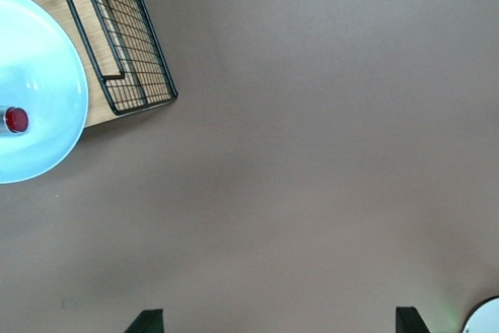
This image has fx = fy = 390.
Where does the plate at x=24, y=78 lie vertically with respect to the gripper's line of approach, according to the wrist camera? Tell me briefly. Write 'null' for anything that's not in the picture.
Around 123 mm up, I think.

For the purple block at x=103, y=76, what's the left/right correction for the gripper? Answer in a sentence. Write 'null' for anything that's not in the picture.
null

